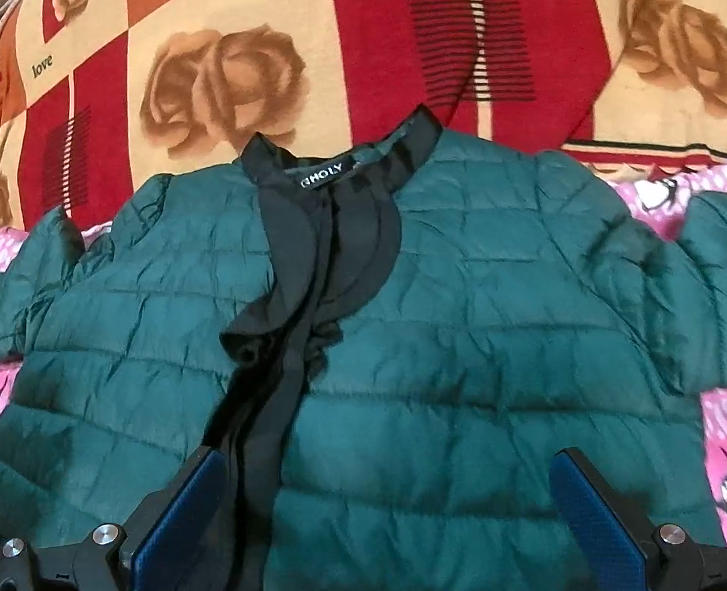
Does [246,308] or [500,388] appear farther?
[246,308]

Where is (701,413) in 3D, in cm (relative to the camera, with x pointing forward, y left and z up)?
(13.2, -17.0, -5.4)

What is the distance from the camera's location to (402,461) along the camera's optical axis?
144 mm

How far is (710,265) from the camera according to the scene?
0.151 meters

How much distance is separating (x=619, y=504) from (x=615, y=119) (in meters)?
0.362

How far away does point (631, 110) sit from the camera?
0.922 feet

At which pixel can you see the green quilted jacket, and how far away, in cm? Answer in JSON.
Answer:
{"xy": [441, 335], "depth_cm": 19.2}

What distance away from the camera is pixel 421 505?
0.129m

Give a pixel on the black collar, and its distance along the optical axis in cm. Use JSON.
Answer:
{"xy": [340, 171], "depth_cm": 30.4}

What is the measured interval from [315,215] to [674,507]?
0.272 metres

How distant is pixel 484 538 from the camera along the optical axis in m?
0.116

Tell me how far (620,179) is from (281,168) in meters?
0.309

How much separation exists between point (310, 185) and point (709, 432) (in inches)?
12.99

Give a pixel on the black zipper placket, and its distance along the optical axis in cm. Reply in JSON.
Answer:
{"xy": [304, 346], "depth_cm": 18.5}

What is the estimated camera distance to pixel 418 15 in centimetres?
29.0

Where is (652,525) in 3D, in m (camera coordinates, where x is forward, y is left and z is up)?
(0.056, -0.064, -0.049)

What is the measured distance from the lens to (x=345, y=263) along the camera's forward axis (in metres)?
0.235

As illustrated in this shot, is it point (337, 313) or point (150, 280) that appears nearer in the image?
point (337, 313)

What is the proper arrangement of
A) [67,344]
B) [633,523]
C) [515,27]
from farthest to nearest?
[515,27]
[67,344]
[633,523]

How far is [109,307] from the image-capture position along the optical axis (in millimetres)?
230
